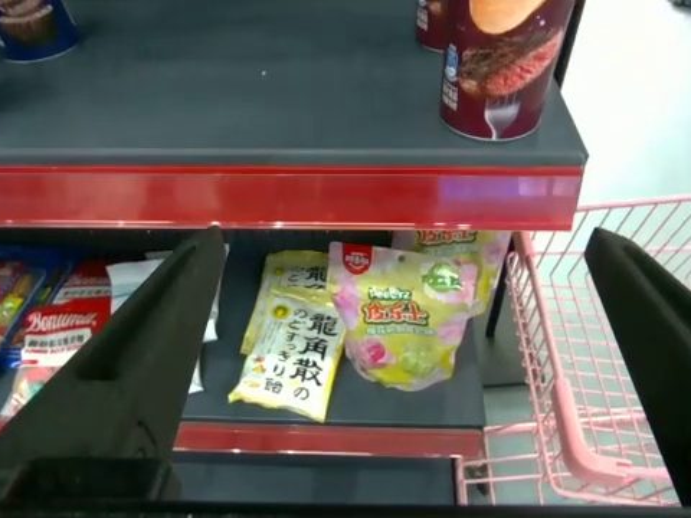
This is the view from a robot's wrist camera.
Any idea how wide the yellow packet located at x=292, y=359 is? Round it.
Probably around 5 in.
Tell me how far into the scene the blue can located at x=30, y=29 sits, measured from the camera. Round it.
Maybe 15 in.
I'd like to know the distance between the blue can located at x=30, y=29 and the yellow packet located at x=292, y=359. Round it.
Somewhere around 17 in.
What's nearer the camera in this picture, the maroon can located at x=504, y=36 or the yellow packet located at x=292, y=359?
The maroon can is nearer.
